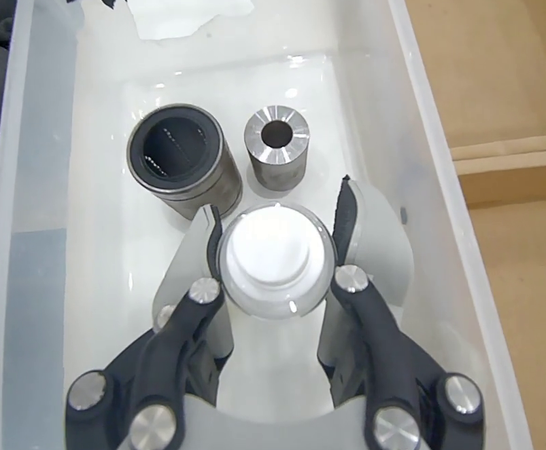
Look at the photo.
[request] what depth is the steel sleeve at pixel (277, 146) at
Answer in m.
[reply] 0.199 m.
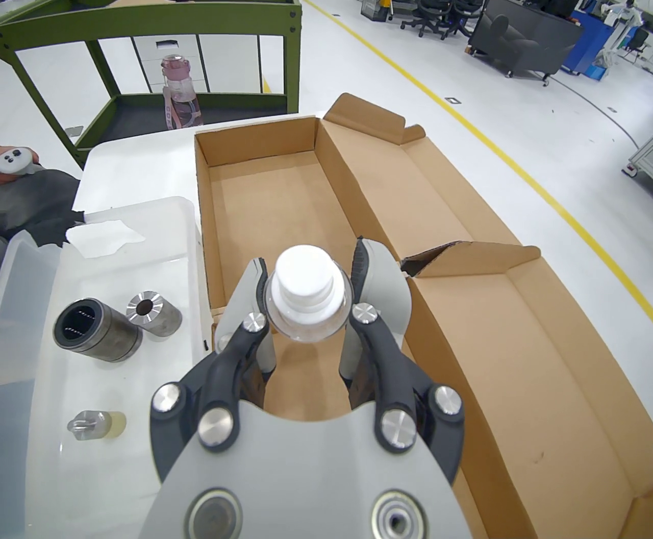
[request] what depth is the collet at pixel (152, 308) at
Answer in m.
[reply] 0.253 m.
